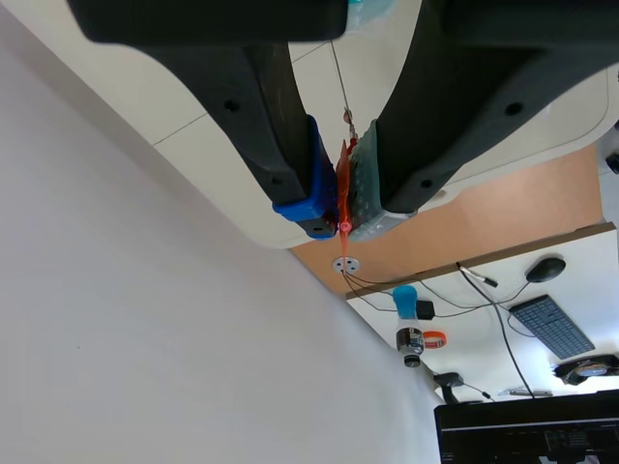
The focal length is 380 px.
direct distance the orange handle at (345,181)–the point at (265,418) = 73.1cm
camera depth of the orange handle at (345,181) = 12.5cm
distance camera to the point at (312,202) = 10.1cm
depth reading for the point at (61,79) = 57.8cm
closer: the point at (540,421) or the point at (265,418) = the point at (265,418)
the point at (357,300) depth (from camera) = 115.1cm
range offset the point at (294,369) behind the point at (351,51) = 46.1cm
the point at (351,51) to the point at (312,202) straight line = 36.6cm
